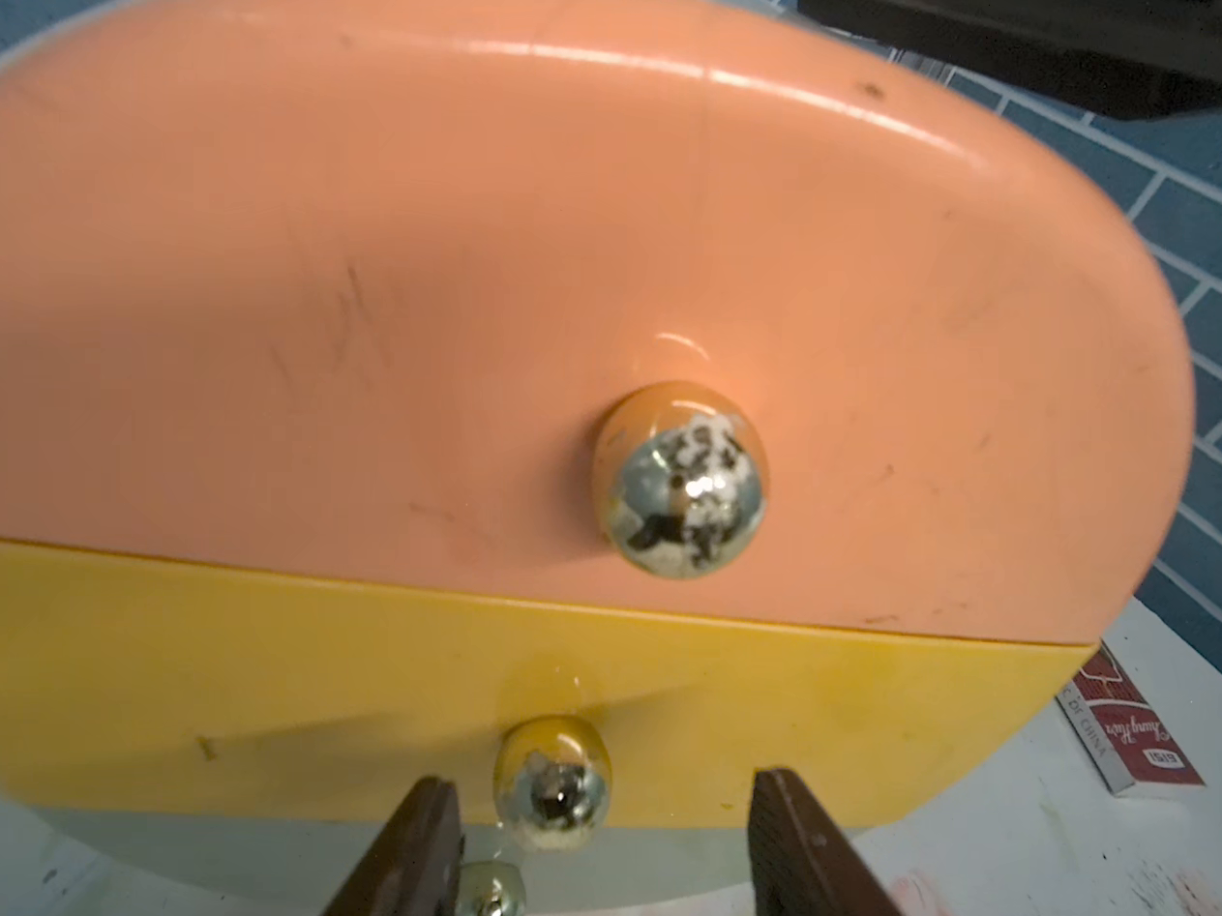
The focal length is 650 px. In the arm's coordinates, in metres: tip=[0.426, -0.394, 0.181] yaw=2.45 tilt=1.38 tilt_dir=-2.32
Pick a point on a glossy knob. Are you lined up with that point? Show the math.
Glossy knob: at (681, 470)
Where the gripper would land if lowered straight down: (570, 840)
Gap right in the picture ≈ -0.006 m (as if seen from straight overhead; perspective puts the point's pixel right of the landing spot)
Gap up in the picture ≈ 0.011 m
Picture right, in the arm's axes = (cos(yaw), sin(yaw)) = (cos(2.45), sin(2.45)) = (-0.770, 0.638)
Picture up, in the arm's axes = (-sin(yaw), cos(yaw)) = (-0.638, -0.770)
Move = gap right · picture right + gap up · picture up = -0.006 · (-0.770, 0.638) + 0.011 · (-0.638, -0.770) = (-0.002, -0.012) m
Target = tip + move = (0.426, -0.394) + (-0.002, -0.012) = (0.424, -0.406) m
Length of the move = √((-0.002)² + (-0.012)²) = 0.012 m
Lined up (within 0.02 m)? 0.012 < 0.02, so yes
